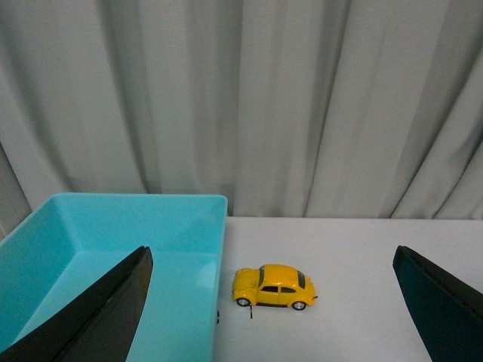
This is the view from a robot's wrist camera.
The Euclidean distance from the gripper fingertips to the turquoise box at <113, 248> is 0.414m.
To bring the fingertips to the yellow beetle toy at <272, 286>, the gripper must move 0.030m to the right, 0.220m down and 0.177m forward.
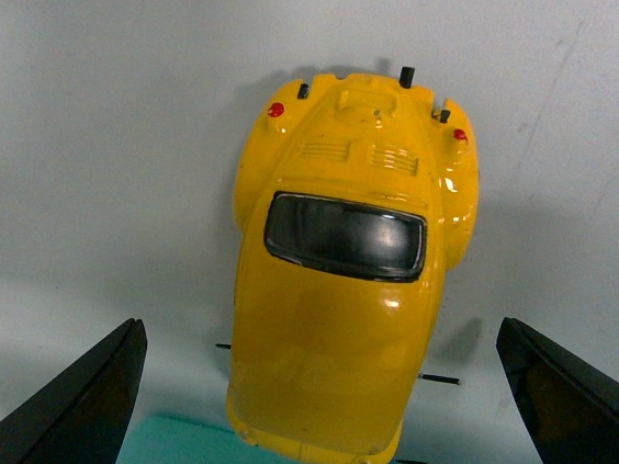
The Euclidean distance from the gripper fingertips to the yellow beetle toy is 0.029m.
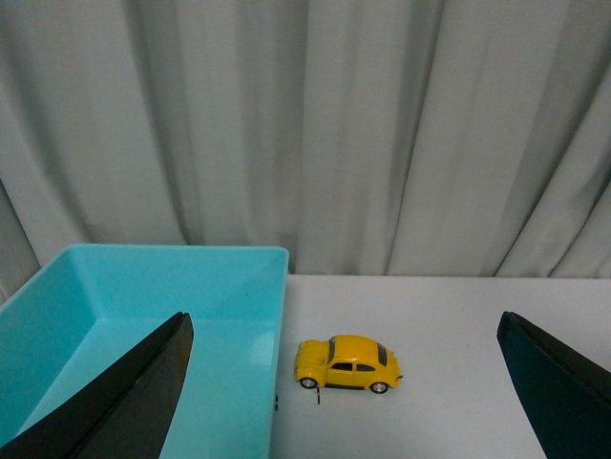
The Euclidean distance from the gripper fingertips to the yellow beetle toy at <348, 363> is 0.283m.
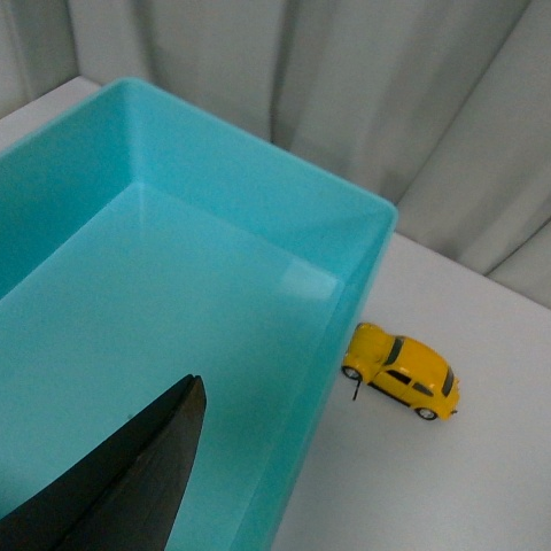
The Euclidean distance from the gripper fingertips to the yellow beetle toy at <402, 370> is 0.260m.
